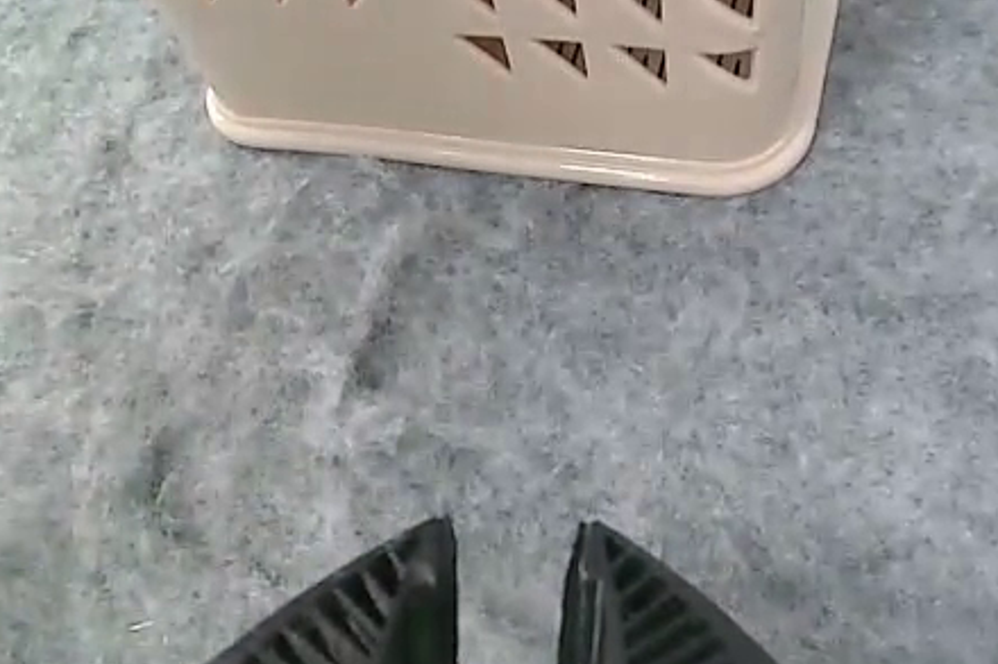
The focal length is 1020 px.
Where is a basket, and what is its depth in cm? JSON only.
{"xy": [461, 5], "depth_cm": 19.0}
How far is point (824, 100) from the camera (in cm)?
21.9
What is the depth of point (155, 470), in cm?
20.5
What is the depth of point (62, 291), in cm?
22.9
